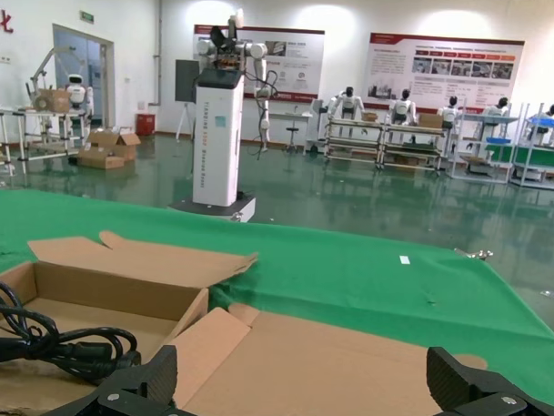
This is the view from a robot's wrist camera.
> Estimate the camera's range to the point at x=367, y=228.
about 3.31 meters
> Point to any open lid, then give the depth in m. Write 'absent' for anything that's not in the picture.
x=327, y=368, 0.39 meters
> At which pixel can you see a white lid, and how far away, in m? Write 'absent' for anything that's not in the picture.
absent
